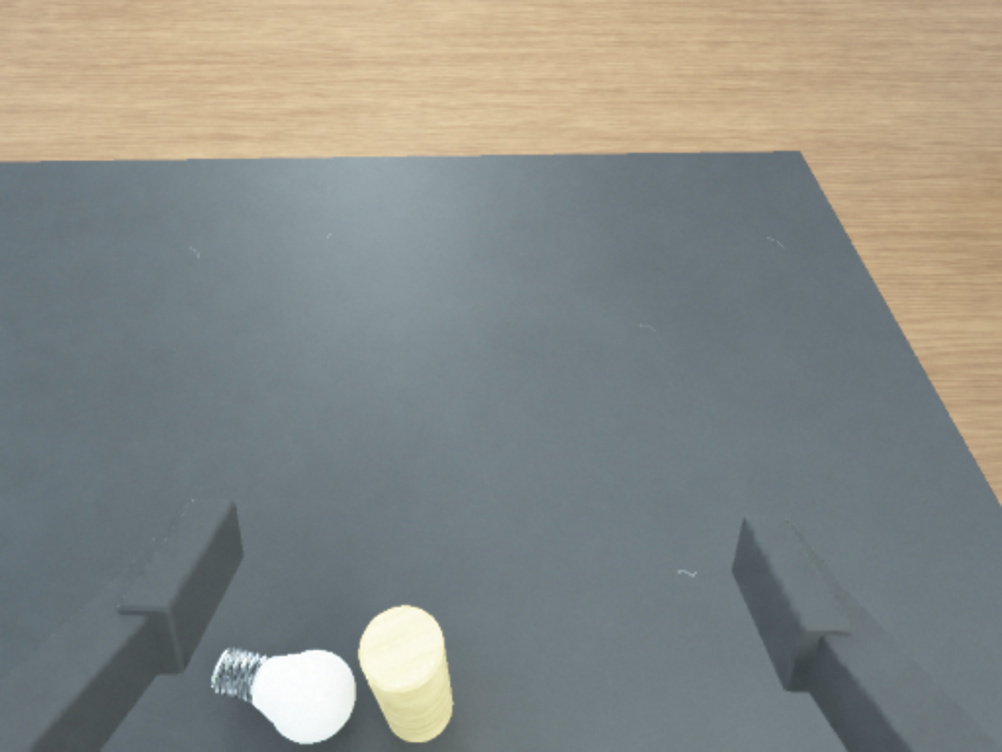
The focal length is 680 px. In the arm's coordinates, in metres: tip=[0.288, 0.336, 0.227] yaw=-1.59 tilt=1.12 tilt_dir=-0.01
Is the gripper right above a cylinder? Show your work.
Cylinder: at (408, 672)
Going straight down, the gripper lands at: (488, 745)
Error right in the picture ≈ -0.024 m
Error up in the picture ≈ 0.006 m
Picture right, in the arm's axes = (cos(yaw), sin(yaw)) = (cos(-1.59), sin(-1.59)) = (-0.019, -1.000)
Picture up, in the arm's axes = (-sin(yaw), cos(yaw)) = (1.000, -0.019)
Move = error right * picture right + error up * picture up = -0.024 * (-0.019, -1.000) + 0.006 * (1.000, -0.019) = (0.006, 0.024) m
Target = tip + move = (0.288, 0.336) + (0.006, 0.024) = (0.294, 0.360) m
Distance to move = sqrt(0.006^2 + 0.024^2) = 0.025 m
Lined up (within 0.02 m)? 0.025 >= 0.02, so no
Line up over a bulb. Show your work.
Bulb: at (290, 690)
Going straight down, the gripper lands at: (488, 745)
Error right in the picture ≈ -0.069 m
Error up in the picture ≈ 0.011 m
Picture right, in the arm's axes = (cos(yaw), sin(yaw)) = (cos(-1.59), sin(-1.59)) = (-0.019, -1.000)
Picture up, in the arm's axes = (-sin(yaw), cos(yaw)) = (1.000, -0.019)
Move = error right * picture right + error up * picture up = -0.069 * (-0.019, -1.000) + 0.011 * (1.000, -0.019) = (0.012, 0.069) m
Target = tip + move = (0.288, 0.336) + (0.012, 0.069) = (0.300, 0.405) m
Distance to move = sqrt(0.012^2 + 0.069^2) = 0.070 m
Already lined up (within 0.02 m)? 0.070 >= 0.02, so no
